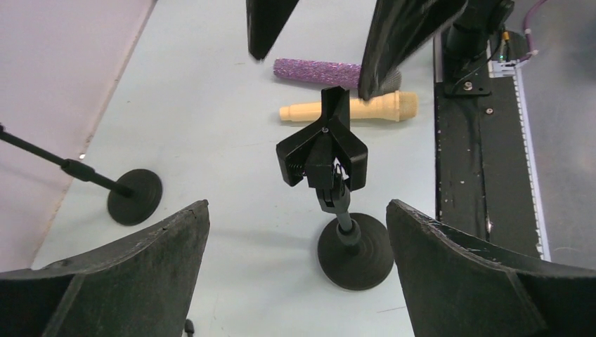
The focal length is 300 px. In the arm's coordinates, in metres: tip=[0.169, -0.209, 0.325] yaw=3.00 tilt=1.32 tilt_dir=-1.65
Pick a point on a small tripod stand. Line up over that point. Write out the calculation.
Small tripod stand: pixel (354, 253)
Where the gripper would land: (353, 273)
Gap right in the picture: about 0.004 m
Gap up in the picture: about 0.028 m
Picture right, in the arm's axes = (cos(yaw), sin(yaw)) = (cos(3.00), sin(3.00)) = (-0.990, 0.141)
Picture up, in the arm's axes = (-sin(yaw), cos(yaw)) = (-0.141, -0.990)
Move = gap right * picture right + gap up * picture up = 0.004 * (-0.990, 0.141) + 0.028 * (-0.141, -0.990) = (-0.008, -0.027) m
Target = tip + move = (0.169, -0.209) + (-0.008, -0.027) = (0.161, -0.236) m
Distance to move = sqrt((-0.008)^2 + (-0.027)^2) = 0.028 m
Lined up already (within 0.02 m)? 0.028 >= 0.02, so no
